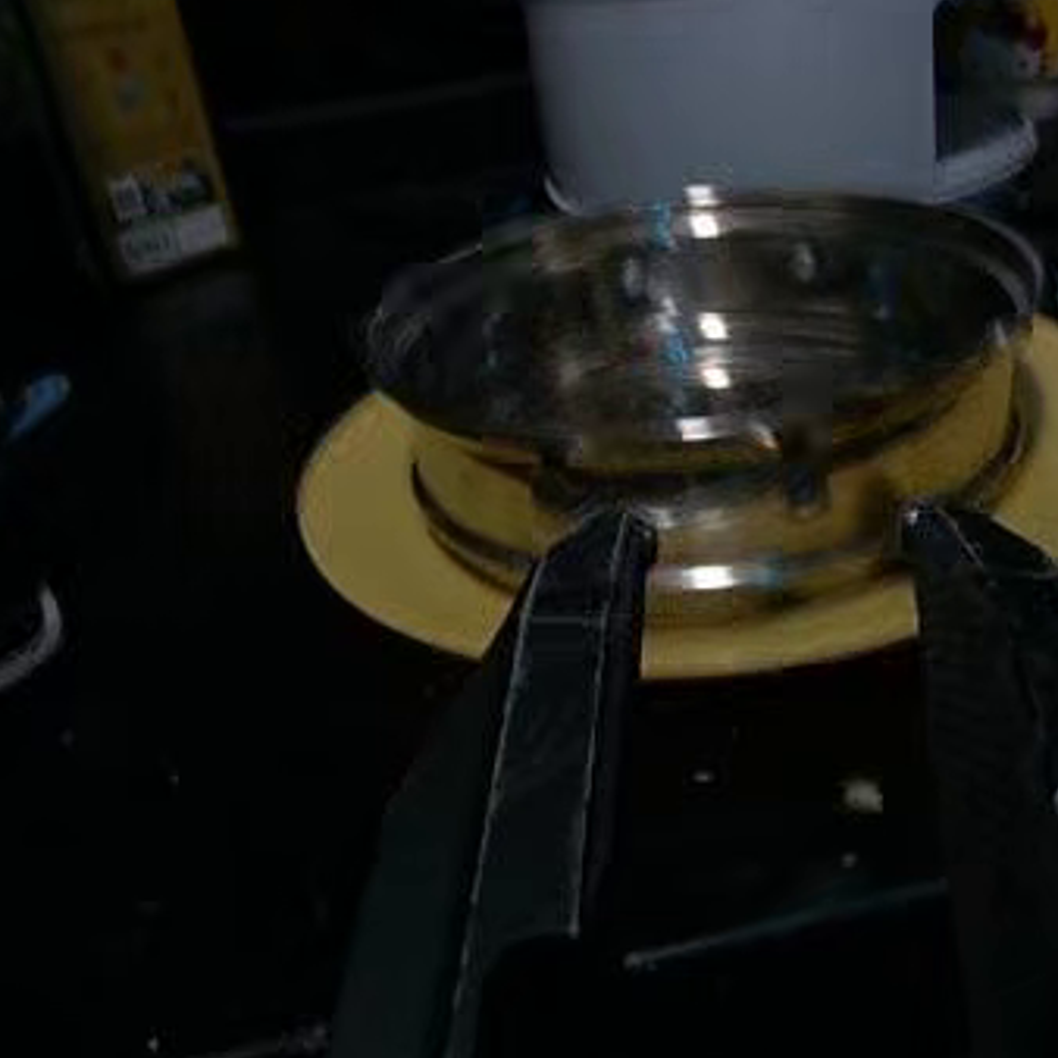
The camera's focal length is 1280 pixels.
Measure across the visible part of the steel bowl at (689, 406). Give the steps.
Physical size ≈ 14.0 cm
Edges: (415, 460), (1017, 343)
Size in the image = sqrt((1017 - 415)^2 + (460 - 343)^2) = 613 px
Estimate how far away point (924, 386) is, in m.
0.263
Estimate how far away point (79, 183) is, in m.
0.568
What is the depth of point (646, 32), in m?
0.510
